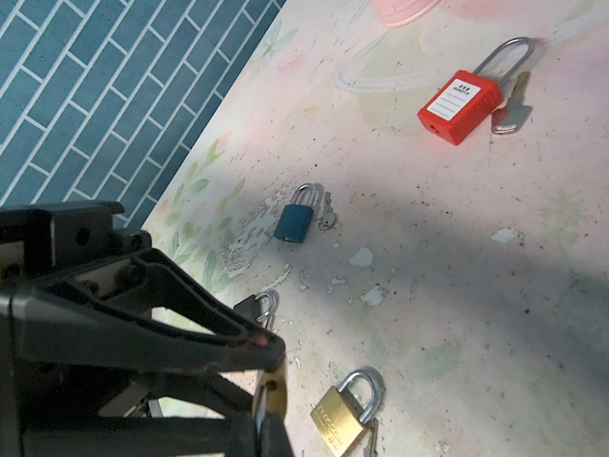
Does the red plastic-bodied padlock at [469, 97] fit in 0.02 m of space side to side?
no
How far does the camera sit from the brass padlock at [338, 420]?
0.241 m
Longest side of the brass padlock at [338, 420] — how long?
0.056 m
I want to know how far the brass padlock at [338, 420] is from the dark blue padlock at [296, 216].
0.181 m
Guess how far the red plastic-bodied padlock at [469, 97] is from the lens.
0.272 m
